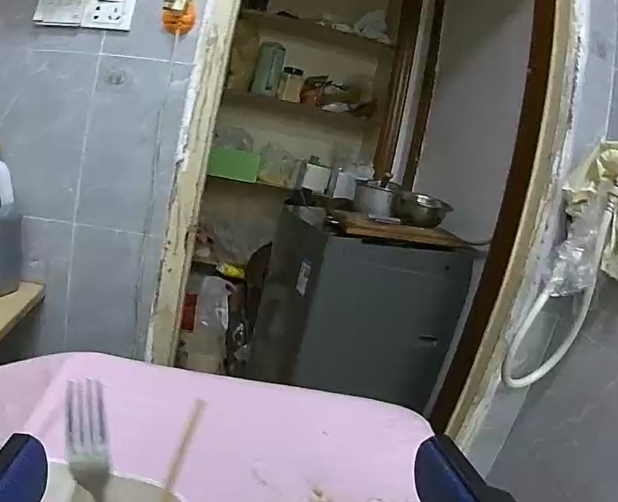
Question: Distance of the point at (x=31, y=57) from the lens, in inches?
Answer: Depth: 25 inches.

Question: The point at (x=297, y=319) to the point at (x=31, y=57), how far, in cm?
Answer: My estimate is 96 centimeters.

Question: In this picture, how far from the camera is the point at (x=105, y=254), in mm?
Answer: The depth is 751 millimeters.

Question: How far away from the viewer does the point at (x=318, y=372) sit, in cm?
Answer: The camera is 129 centimeters from the point at (x=318, y=372).

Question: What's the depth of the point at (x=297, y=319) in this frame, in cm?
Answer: Maybe 132 centimeters.

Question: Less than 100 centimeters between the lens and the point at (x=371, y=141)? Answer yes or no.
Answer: No.

